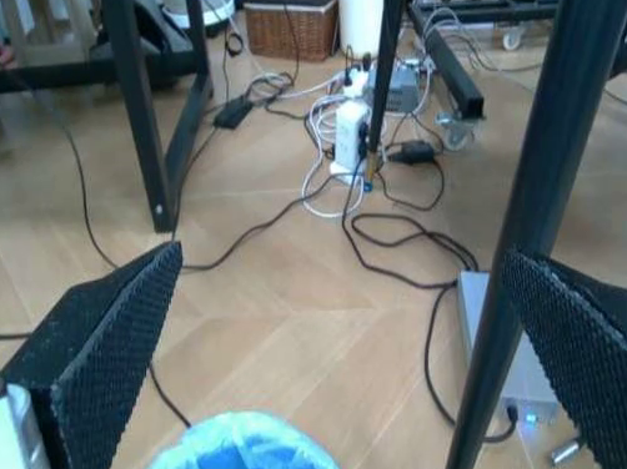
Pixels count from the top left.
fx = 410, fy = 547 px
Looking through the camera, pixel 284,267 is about 996 mm away.
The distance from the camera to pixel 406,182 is 1217 mm.
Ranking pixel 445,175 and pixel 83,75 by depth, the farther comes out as pixel 83,75.
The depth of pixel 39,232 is 1136 mm.
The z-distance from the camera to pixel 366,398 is 752 mm.
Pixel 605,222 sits 1056 mm from the camera.
